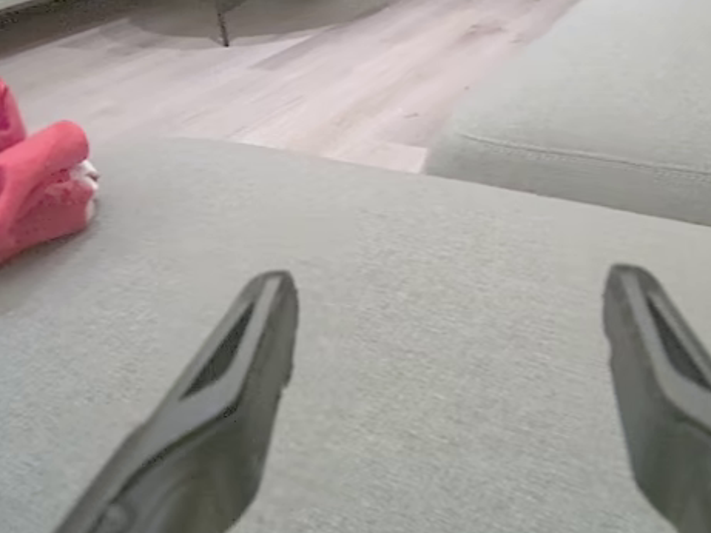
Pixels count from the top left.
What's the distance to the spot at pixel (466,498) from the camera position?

27.3 cm

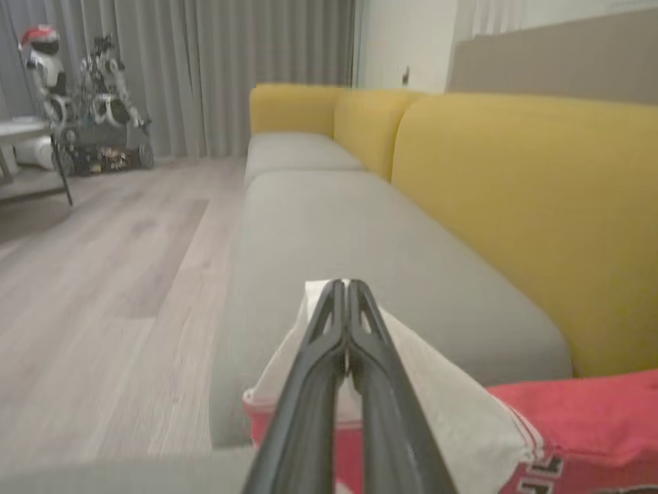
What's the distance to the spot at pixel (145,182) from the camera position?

250.0 cm

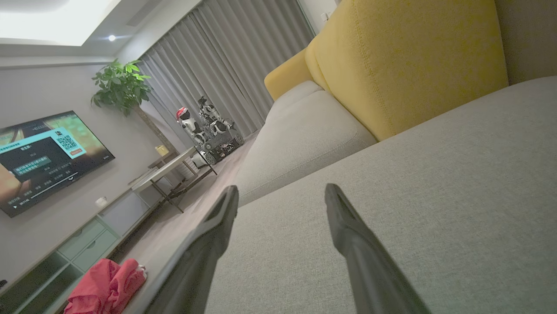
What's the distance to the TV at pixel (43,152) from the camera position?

207.4 cm

